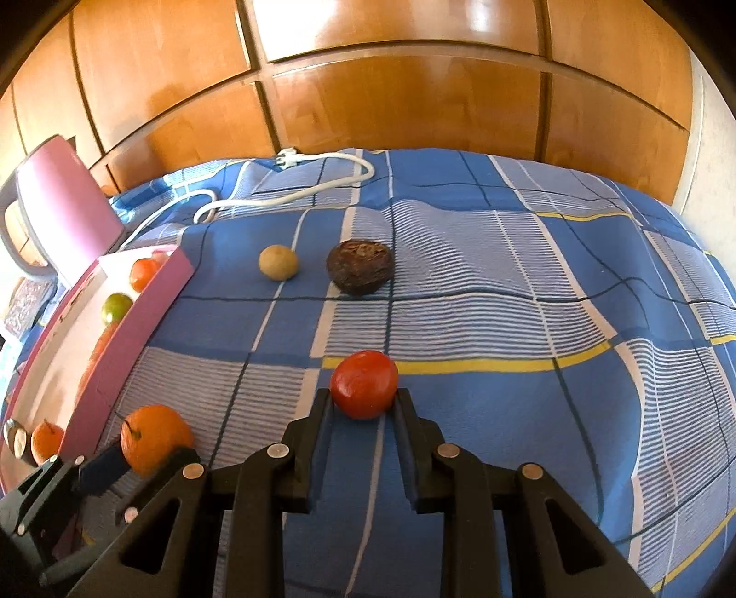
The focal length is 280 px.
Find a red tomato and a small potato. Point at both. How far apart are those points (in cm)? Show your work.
Red tomato: at (364, 384), depth: about 11.0 cm
Small potato: at (278, 262), depth: about 18.4 cm
Offset in the image plane: about 8.7 cm
Depth offset = 18.4 - 11.0 = 7.4 cm
Total distance = sqrt(offset in the image plane^2 + depth offset^2) = sqrt(8.7^2 + 7.4^2) = 11.4 cm
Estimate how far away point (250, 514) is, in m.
0.053
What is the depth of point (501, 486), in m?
0.067
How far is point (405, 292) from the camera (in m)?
0.171
